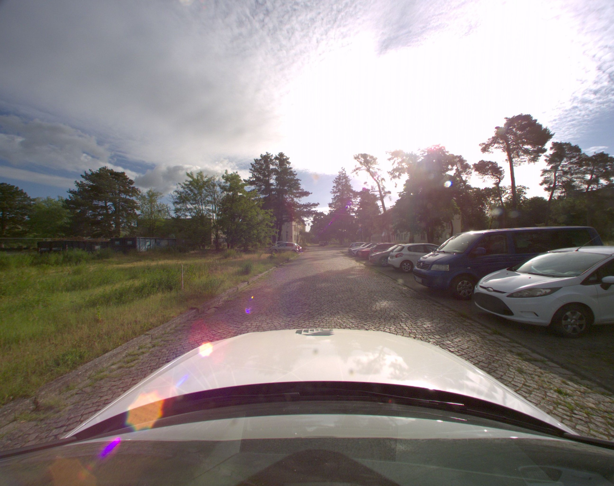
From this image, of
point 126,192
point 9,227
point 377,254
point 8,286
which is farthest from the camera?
point 9,227

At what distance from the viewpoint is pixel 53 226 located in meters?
53.4

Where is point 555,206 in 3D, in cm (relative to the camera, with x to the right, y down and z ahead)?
(5258, -745, 4943)

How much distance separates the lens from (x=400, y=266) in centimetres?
1179

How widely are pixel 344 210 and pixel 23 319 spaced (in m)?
66.1

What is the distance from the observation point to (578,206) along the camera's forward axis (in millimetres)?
45908

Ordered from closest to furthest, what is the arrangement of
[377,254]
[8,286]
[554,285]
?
1. [554,285]
2. [8,286]
3. [377,254]

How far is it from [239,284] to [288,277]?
244 centimetres

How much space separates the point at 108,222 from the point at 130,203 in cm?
656

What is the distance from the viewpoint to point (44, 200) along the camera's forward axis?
58012 millimetres

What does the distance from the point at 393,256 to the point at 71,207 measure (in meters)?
65.5

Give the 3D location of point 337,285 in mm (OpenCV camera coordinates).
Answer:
(930, 1512, 8078)

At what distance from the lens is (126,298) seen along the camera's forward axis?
540 centimetres

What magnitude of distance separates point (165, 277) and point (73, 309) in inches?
80.9

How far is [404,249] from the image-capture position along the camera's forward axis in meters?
11.6

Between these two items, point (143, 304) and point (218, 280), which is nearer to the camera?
point (143, 304)

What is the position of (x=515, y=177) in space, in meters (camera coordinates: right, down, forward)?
(26.52, -8.16, 29.82)

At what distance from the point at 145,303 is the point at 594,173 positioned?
67.4m

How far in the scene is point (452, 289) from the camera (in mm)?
6400

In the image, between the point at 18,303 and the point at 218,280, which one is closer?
the point at 18,303

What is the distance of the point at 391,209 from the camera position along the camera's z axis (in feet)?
100

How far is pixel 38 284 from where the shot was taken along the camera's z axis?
21.7ft
